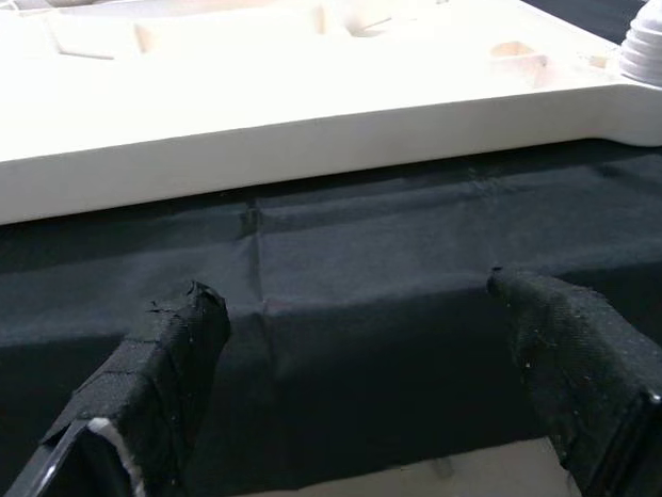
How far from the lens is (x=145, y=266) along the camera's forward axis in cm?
19.2

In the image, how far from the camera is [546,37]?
30.8cm

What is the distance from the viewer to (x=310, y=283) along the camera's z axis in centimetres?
18.3

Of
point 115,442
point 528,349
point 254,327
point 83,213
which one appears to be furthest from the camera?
point 83,213

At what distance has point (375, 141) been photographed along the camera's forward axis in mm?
234

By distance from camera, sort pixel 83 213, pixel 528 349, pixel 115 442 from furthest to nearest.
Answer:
pixel 83 213
pixel 528 349
pixel 115 442

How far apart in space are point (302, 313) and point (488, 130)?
15.0cm

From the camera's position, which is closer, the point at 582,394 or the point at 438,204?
the point at 582,394

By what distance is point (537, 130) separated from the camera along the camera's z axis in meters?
0.245

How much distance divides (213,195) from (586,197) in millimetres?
195

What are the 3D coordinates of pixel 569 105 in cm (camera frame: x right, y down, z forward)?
(13.2, -7.9, 23.7)

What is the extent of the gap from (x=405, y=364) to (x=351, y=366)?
0.93 inches

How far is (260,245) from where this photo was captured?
20.1 centimetres

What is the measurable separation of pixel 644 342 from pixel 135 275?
180 millimetres

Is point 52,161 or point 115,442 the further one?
point 52,161

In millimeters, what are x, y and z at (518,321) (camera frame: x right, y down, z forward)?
(41, 16, 95)

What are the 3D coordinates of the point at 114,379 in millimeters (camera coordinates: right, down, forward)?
(-33, 20, 66)

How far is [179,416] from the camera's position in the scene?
0.076 m

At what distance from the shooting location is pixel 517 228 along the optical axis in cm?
20.6

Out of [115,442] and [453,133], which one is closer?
[115,442]

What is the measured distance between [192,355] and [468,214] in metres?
0.166

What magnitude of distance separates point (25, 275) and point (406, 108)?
19.6 cm

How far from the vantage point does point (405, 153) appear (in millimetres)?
241
